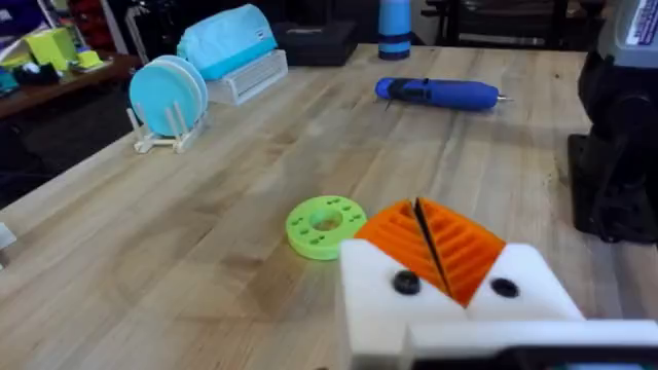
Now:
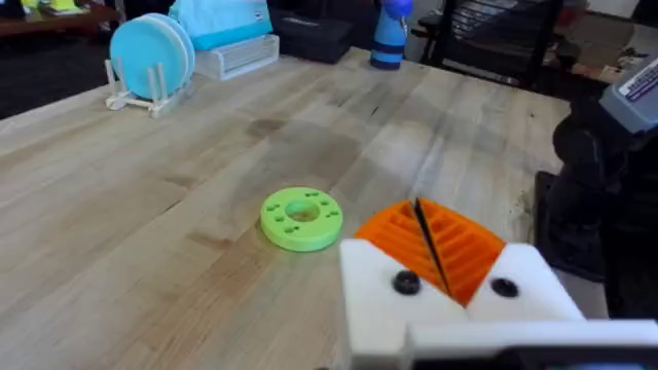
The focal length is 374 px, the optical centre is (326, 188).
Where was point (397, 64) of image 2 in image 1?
[406, 51]
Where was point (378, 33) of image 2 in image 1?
[382, 25]
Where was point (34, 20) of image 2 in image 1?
[67, 81]
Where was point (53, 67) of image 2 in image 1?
[94, 119]
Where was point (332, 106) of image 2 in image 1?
[345, 109]
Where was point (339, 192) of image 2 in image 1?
[361, 194]
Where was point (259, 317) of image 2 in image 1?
[296, 330]
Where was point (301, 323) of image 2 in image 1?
[338, 330]
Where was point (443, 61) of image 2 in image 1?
[459, 36]
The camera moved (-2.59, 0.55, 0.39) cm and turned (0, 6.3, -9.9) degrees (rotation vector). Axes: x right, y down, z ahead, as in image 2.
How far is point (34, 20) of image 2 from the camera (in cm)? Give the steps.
In image 1: (67, 81)
Lens distortion: small
With the camera's turn undone = (67, 81) rotated by (0, -6.3, 9.9) degrees = (26, 21)
Disparity in x = 26 - 34 = -8 px, too small to triangulate
Estimated depth ≈ 119.7 cm
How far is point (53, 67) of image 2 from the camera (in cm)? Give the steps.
In image 1: (94, 119)
Lens distortion: small
With the camera's turn undone = (94, 119) rotated by (0, -6.3, 9.9) degrees = (50, 68)
Disparity in x = 50 - 53 = -3 px, too small to triangulate
Estimated depth ≈ 253.6 cm
